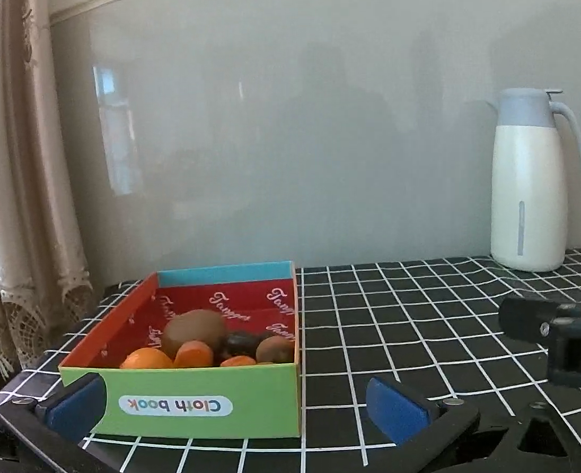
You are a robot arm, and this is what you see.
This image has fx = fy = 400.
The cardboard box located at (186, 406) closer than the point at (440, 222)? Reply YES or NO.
YES
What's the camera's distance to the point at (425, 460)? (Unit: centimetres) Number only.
6.7
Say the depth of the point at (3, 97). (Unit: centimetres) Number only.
49.7
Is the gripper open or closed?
The gripper is open.
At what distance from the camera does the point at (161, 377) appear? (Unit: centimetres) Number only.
21.7
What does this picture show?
It shows a gripper in front of a grid-patterned surface with an open box of produce-like items and a white jug on it.
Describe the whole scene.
An open, colorful box holding several round brown and orange items that look like fruit or vegetables sits on a black surface with a white grid pattern. A white jug with a blue-grey top and handle stands at the right, and a beige curtain hangs at the left. Behind them is a shiny, pale grey wall, and dark gripper parts with blue pads show at the bottom.
